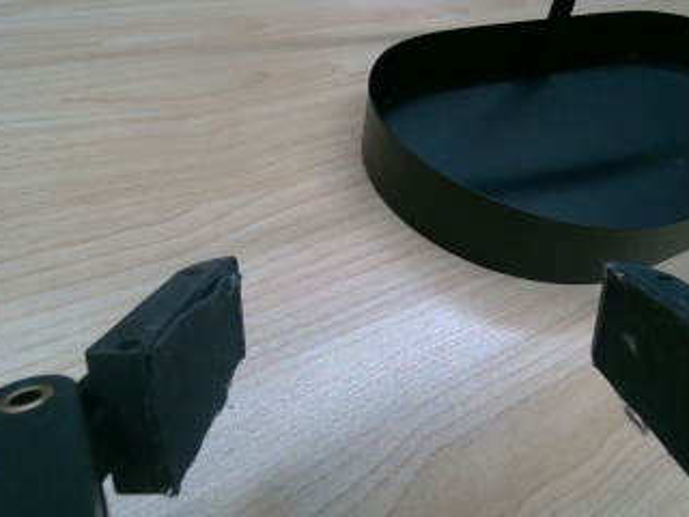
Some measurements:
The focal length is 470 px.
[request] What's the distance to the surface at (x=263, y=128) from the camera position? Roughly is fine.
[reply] Maybe 9 in.
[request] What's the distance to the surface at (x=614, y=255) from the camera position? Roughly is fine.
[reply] Maybe 6 in.
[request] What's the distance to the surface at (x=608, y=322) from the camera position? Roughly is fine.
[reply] Maybe 3 in.
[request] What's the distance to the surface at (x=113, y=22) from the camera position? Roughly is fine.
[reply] Maybe 12 in.
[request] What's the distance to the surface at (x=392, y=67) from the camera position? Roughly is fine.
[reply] Maybe 9 in.
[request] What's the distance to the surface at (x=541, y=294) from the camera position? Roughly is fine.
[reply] Maybe 7 in.
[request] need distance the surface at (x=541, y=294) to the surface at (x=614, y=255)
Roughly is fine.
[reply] They're about 1 in apart.
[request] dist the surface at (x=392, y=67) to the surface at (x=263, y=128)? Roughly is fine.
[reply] Roughly 3 in.
